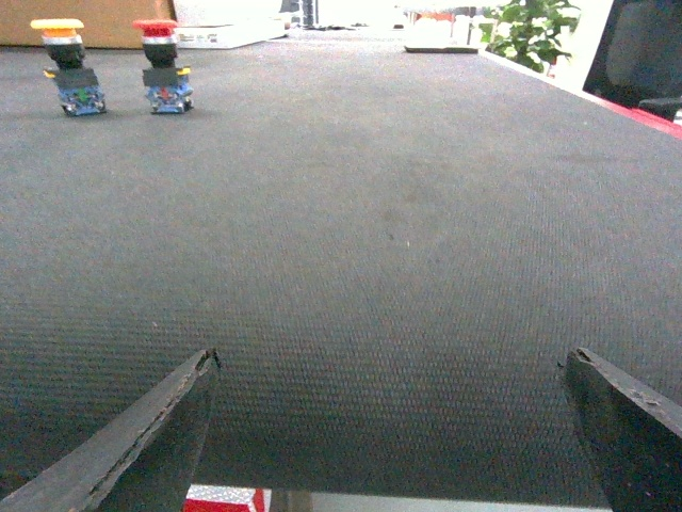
Which sits closer to the camera, point column 450, row 281 or the yellow-capped button @ column 66, row 66, in this frame?
Point column 450, row 281
Which sits closer to the camera, the red-capped button @ column 162, row 66 or point column 21, row 370, in this frame?
Point column 21, row 370
Which sits closer to the camera, point column 623, row 146 or point column 346, row 214, in this frame?
Point column 346, row 214
Which sits closer to the camera, point column 494, row 384 or point column 548, row 111, in this frame?
Point column 494, row 384
Tell me the distance between the camera and point column 497, row 122. I need it in m. No need to be exact.
0.41 m
Give the 3D distance separating point column 494, row 384 and the yellow-capped button @ column 66, row 66. I need it in m. No need to be exact.
0.44 m
